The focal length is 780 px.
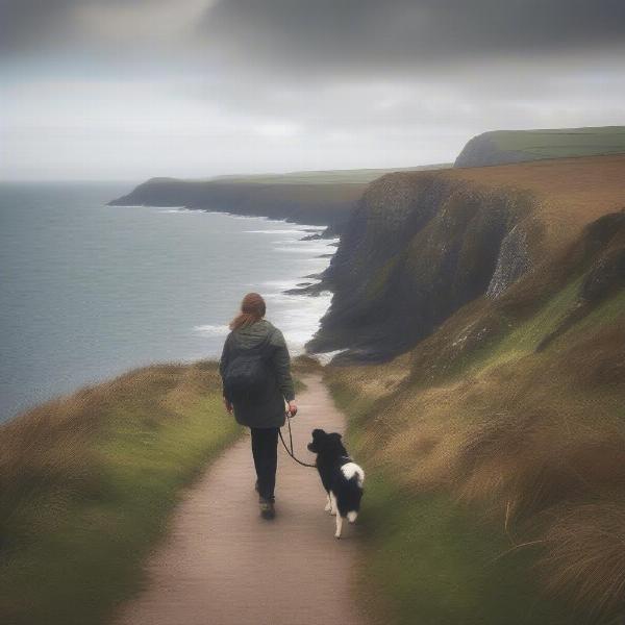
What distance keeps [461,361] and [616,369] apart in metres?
10.7

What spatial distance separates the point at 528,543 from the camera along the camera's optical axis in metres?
6.97

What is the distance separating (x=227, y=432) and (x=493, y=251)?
31744 millimetres

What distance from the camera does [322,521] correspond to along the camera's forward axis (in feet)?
33.0

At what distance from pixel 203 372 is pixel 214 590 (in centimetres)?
1836

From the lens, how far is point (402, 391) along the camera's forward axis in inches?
854

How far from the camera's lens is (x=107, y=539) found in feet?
29.2

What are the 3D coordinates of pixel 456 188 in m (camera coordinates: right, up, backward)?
(10.77, 9.30, -58.34)

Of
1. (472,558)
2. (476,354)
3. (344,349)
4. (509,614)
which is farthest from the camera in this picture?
(344,349)

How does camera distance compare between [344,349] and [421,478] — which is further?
[344,349]

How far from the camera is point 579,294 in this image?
17.4 metres

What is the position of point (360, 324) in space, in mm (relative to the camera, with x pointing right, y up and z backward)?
(3714, -919, -59906)

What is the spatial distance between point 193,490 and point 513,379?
596cm

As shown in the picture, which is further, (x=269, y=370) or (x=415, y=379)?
(x=415, y=379)

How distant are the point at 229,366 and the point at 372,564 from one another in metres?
2.91

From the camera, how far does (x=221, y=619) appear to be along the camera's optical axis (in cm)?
708

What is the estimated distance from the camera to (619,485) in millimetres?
7281

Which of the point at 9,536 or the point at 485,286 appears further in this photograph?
the point at 485,286

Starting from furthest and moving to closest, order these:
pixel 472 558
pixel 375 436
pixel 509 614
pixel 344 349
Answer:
pixel 344 349
pixel 375 436
pixel 472 558
pixel 509 614

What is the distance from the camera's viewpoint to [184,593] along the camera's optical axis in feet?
25.4

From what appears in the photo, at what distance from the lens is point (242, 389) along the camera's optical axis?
9.45m

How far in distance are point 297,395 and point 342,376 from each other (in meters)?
4.42

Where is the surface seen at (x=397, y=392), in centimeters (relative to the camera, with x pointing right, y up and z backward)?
(238, -224, -2194)
